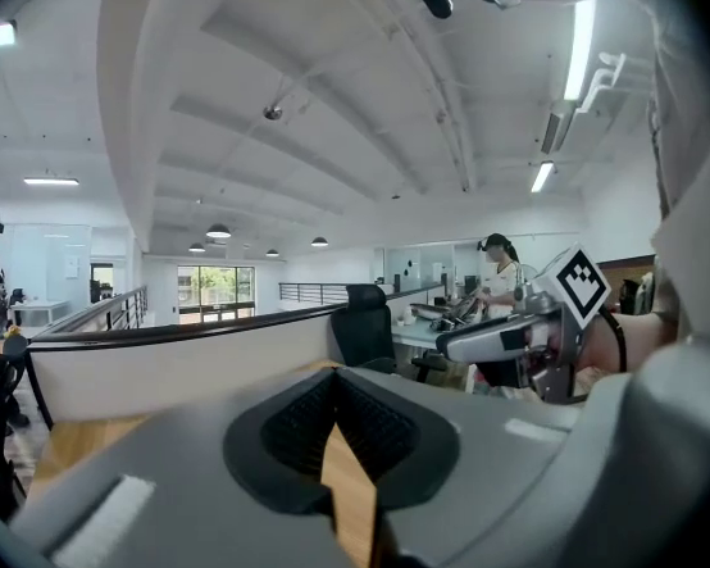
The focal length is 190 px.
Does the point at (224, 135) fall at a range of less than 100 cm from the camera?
no

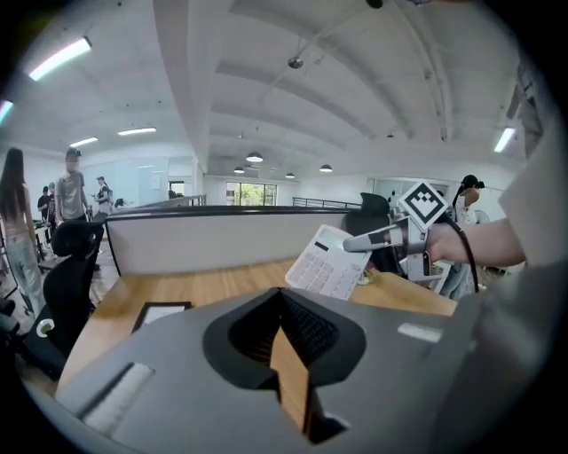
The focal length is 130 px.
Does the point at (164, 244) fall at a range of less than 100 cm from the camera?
yes

